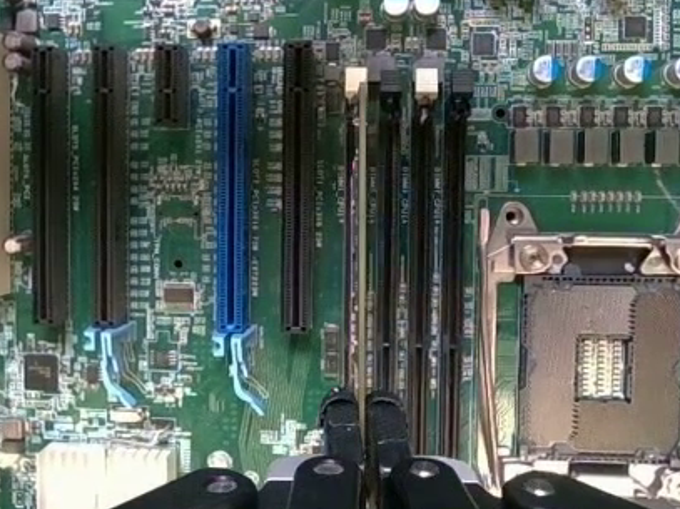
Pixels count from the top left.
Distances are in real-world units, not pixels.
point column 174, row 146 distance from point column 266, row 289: 56 mm
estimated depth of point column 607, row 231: 209 mm
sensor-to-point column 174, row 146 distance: 211 mm
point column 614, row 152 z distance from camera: 205 mm
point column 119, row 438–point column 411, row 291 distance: 110 mm
